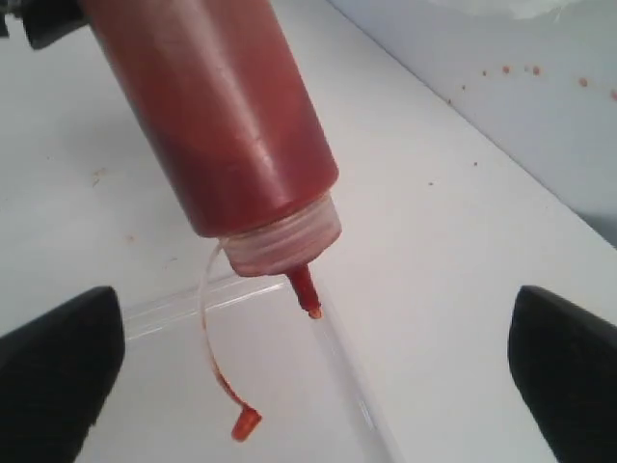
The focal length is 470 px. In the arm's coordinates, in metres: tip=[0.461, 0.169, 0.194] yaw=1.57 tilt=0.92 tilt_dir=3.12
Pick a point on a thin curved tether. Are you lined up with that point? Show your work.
Thin curved tether: at (204, 329)
Where the gripper would land if lowered straight down: (289, 444)
Gap right in the picture: about -0.062 m
Gap up in the picture: about 0.071 m
Picture right, in the arm's axes = (cos(yaw), sin(yaw)) = (cos(1.57), sin(1.57)) = (0.001, 1.000)
Picture up, in the arm's axes = (-sin(yaw), cos(yaw)) = (-1.000, 0.001)
Move = gap right * picture right + gap up * picture up = -0.062 * (0.001, 1.000) + 0.071 * (-1.000, 0.001) = (-0.071, -0.062) m
Target = tip + move = (0.461, 0.169) + (-0.071, -0.062) = (0.390, 0.107) m
Distance to move = sqrt((-0.071)^2 + (-0.062)^2) = 0.094 m
Lined up (within 0.02 m)? 0.094 >= 0.02, so no
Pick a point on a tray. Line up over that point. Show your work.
Tray: at (290, 395)
Where the gripper would land if lowered straight down: (289, 444)
Gap right in the picture: about 0.000 m
Gap up in the picture: about 0.028 m
Picture right, in the arm's axes = (cos(yaw), sin(yaw)) = (cos(1.57), sin(1.57)) = (0.001, 1.000)
Picture up, in the arm's axes = (-sin(yaw), cos(yaw)) = (-1.000, 0.001)
Move = gap right * picture right + gap up * picture up = 0.000 * (0.001, 1.000) + 0.028 * (-1.000, 0.001) = (-0.028, 0.000) m
Target = tip + move = (0.461, 0.169) + (-0.028, 0.000) = (0.433, 0.169) m
Distance to move = sqrt((-0.028)^2 + 0.000^2) = 0.028 m
Lined up already (within 0.02 m)? 0.028 >= 0.02, so no
